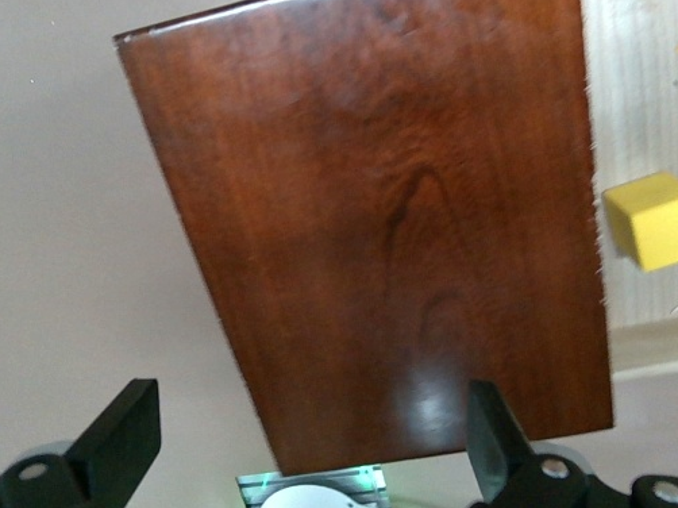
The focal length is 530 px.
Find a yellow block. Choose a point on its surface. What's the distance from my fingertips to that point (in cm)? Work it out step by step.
Where the fingertips would meet: at (314, 393), depth ≈ 16.4 cm
Yellow block: at (658, 220), depth ≈ 35.7 cm
Forward = object depth − fingertip depth = 35.7 − 16.4 = 19.3 cm
Right of the fingertips ≈ 22.4 cm
Down from the fingertips ≈ -4.5 cm
Straight-line distance = √(forward² + right² + down²) = √(19.3² + 22.4² + (-4.5)²) = 29.9 cm
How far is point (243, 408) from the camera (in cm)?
65.6
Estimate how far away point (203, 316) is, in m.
0.61
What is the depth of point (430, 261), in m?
0.34
